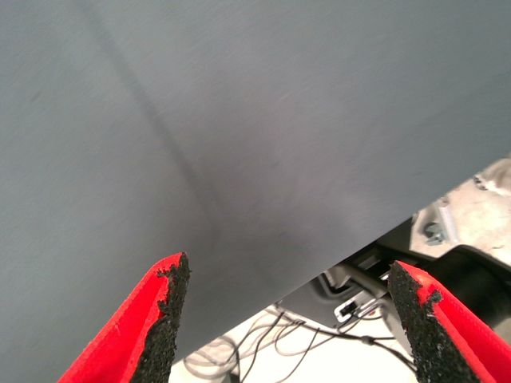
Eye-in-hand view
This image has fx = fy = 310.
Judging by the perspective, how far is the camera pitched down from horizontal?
Approximately 71°.
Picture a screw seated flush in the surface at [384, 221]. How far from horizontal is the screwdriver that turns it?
Approximately 90°.
